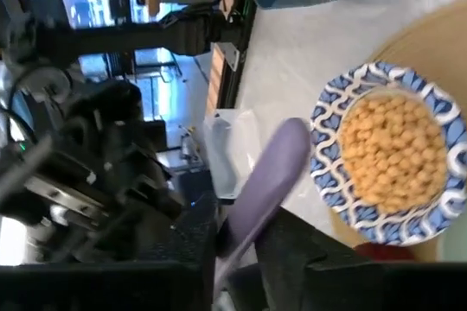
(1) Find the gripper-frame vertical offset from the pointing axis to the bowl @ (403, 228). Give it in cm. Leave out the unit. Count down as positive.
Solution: 10.0
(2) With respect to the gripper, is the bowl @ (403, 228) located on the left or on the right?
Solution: right
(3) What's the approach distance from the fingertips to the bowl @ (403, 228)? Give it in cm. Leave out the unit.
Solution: 13.3
